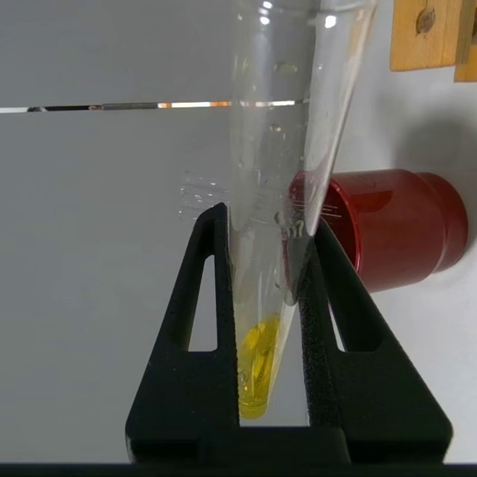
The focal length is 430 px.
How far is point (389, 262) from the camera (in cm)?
24.5
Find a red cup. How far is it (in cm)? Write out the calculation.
Pixel: (393, 212)
Opposite edges: (391, 169), (399, 286)
Apparent size = sqrt((399 - 391)^2 + (286 - 169)^2) = 117 px
Physical size ≈ 7.3 cm
Depth = focal length * physical size / apparent size = 430 * 7.3 / 117 = 26.8 cm
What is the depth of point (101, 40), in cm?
32.9
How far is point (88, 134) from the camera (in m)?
0.344
